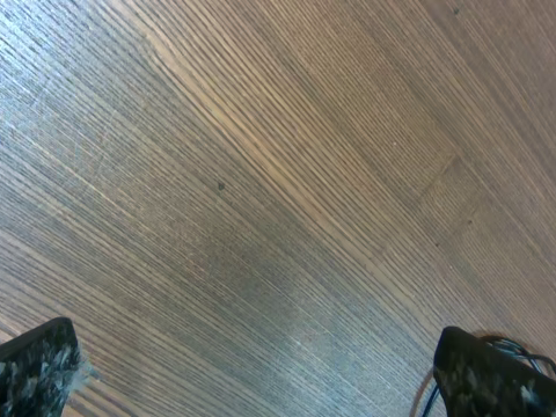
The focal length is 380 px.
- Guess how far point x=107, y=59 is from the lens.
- ~158 millimeters
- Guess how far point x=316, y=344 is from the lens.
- ~207 millimeters
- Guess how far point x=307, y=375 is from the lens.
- ~206 millimeters
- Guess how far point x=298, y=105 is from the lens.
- ~194 millimeters
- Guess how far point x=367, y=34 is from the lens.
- ~207 millimeters
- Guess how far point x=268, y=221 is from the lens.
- ~191 millimeters
